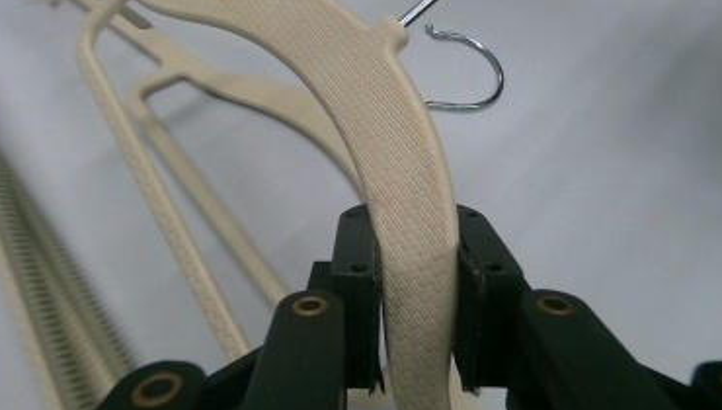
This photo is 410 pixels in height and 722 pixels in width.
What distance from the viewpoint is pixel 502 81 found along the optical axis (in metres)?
0.199

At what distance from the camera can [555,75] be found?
0.679ft

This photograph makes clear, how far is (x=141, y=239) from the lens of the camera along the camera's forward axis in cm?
14.4

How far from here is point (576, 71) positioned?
0.690 feet

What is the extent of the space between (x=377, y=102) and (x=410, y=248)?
0.098 ft

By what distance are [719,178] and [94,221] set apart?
25.8 centimetres

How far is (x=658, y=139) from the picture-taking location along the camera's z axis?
0.642 ft

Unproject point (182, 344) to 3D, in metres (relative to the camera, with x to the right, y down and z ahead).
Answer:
(-0.055, 0.043, 0.129)

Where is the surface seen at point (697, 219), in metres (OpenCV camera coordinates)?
(0.143, 0.006, 0.177)

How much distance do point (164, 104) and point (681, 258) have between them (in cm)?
21.7

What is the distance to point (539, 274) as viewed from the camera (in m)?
0.157

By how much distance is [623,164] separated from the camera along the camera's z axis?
7.31 inches

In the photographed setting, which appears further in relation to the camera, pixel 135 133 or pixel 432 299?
pixel 135 133

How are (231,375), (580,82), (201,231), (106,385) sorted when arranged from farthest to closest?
(580,82), (201,231), (106,385), (231,375)

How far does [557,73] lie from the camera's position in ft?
0.681

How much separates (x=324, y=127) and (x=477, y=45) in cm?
9.3

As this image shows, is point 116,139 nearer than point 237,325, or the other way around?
point 237,325

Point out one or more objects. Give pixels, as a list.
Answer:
- hanger (391, 157)
- wire hook (500, 75)
